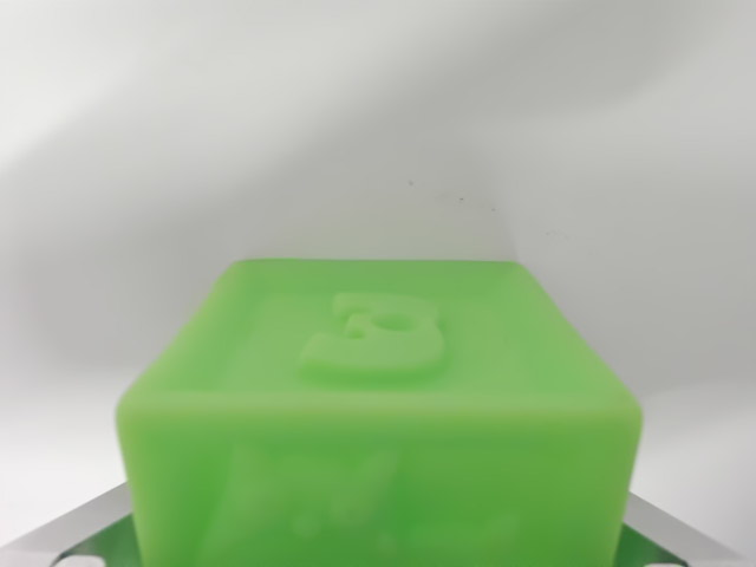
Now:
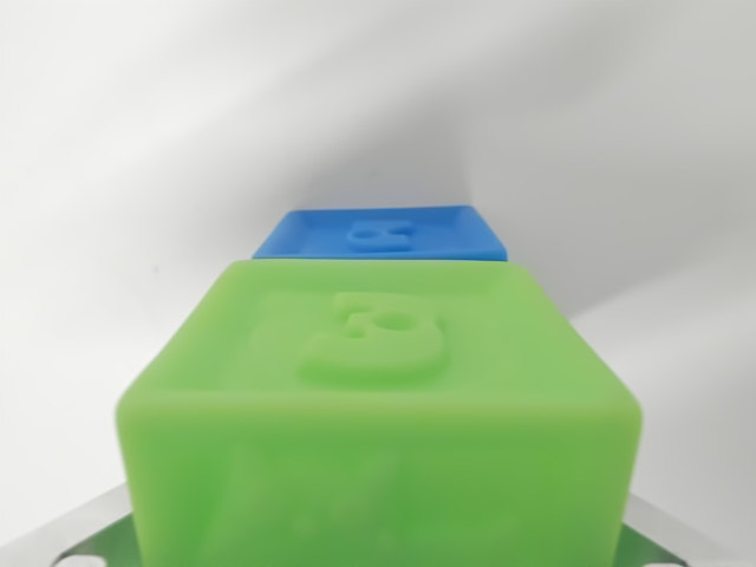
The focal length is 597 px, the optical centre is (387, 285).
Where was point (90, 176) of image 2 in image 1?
[701, 468]
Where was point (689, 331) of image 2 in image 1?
out of view
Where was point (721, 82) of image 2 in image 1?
out of view
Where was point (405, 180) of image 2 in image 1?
out of view
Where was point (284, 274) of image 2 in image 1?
moved
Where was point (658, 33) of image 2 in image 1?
out of view
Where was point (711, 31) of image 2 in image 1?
out of view
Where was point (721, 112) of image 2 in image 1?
out of view
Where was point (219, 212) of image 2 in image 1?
out of view
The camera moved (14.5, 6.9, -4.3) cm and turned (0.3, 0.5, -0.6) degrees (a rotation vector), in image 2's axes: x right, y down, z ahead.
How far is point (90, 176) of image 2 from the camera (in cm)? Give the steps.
Same point in image 1: (701, 468)
Lens distortion: small
Without the rotation = (701, 468) rotated by (-0.3, -0.5, 0.6) degrees = (693, 474)
Disparity in x = 693 - 90 = 603 px
Pixels from centre = 693 - 387 = 306 px
Depth = (focal length · move right - pixels from centre · move ahead) / disparity = (597 · 14.5 - 306 · (-4.3)) / 603 = (8656.5 - (-1315.8)) / 603 = 9972.3 / 603 = 16.5 cm
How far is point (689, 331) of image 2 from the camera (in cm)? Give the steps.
Same point in image 1: out of view, so can't triangulate
Depth ≈ 17.9 cm
